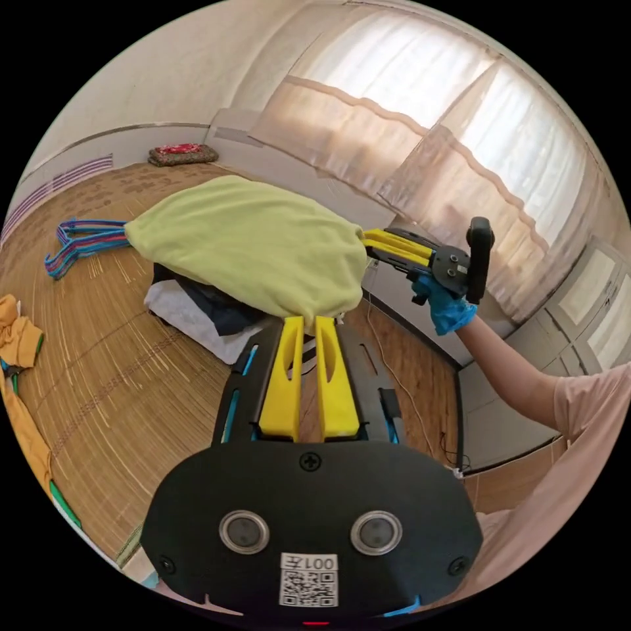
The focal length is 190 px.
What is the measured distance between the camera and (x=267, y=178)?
116.0 centimetres

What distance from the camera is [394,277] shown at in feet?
4.814

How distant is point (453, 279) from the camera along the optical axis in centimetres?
19.4

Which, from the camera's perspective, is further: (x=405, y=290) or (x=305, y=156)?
(x=405, y=290)

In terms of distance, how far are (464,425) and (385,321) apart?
122.4 centimetres

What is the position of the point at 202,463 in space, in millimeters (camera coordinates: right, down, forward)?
(-38, 46, 41)

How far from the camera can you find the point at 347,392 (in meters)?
0.075

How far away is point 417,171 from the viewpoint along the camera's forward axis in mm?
829

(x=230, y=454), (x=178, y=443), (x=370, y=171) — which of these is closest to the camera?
(x=230, y=454)

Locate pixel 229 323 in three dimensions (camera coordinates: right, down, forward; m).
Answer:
(-0.100, 0.005, 0.194)

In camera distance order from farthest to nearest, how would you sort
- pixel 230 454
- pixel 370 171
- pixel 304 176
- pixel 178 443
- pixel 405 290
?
pixel 405 290 > pixel 304 176 > pixel 370 171 > pixel 178 443 > pixel 230 454

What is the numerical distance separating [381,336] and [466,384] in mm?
1097

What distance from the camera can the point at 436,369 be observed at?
5.025ft

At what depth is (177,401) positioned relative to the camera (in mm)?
214

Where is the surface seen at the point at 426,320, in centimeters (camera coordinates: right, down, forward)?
(101.9, 0.8, 157.6)

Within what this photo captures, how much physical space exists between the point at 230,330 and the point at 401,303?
163.3 centimetres

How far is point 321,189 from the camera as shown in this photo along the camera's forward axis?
1111 millimetres

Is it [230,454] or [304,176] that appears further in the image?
[304,176]

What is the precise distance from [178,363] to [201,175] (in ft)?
4.238

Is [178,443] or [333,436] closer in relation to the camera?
[333,436]

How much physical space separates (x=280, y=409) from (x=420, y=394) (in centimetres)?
151.4

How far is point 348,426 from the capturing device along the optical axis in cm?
6.2

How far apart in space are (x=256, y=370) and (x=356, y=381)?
4.7cm
